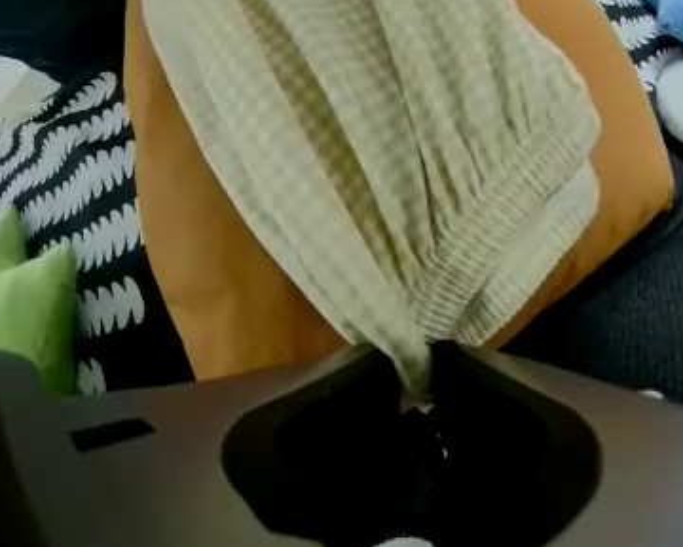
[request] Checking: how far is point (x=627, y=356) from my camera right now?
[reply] 0.12 m.
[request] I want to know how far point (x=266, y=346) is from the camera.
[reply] 0.13 m.
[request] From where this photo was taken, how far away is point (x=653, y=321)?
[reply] 0.12 m.
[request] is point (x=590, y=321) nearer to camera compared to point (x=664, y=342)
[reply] No.
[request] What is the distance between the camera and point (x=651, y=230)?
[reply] 0.16 m.
